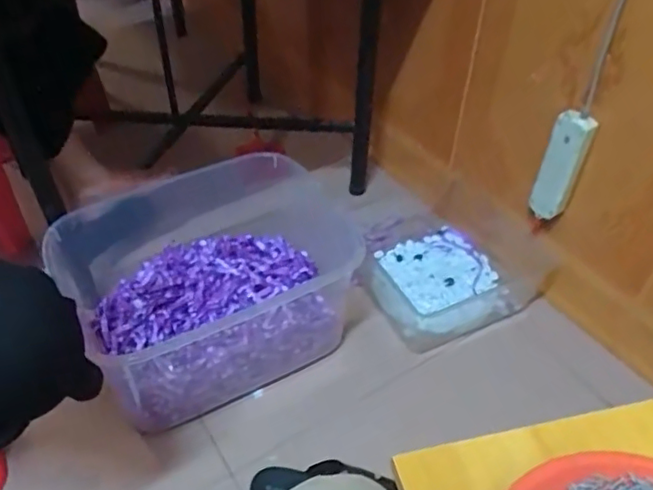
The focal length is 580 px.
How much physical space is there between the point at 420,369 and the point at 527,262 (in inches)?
12.29

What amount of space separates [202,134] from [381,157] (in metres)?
0.430

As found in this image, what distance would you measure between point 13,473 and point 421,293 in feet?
2.600

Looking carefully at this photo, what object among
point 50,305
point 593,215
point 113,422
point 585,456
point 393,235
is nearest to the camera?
point 585,456

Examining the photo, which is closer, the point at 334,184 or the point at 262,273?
the point at 262,273

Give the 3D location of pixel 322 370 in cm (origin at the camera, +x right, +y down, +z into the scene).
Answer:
(-0.8, 23.0, 106.8)

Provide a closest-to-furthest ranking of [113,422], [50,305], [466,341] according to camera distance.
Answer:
[50,305]
[113,422]
[466,341]

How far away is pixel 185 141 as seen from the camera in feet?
4.494

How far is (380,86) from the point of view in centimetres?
128.9

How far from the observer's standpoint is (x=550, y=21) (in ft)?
3.162

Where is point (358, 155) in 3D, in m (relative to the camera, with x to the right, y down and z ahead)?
(0.075, -0.214, 1.397)

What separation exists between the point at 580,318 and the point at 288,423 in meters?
0.577

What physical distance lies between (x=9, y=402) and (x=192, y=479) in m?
0.429

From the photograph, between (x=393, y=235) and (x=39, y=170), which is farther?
(x=393, y=235)

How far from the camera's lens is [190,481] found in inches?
35.35

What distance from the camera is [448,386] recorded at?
107.0cm

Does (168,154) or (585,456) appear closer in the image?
(585,456)

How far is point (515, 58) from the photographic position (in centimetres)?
103.9

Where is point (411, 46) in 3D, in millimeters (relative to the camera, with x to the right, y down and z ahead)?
(173, -407, 1206)

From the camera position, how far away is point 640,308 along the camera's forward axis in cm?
102.4

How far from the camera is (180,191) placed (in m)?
1.146

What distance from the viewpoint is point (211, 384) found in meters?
0.934

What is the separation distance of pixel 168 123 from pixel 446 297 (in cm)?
76.1
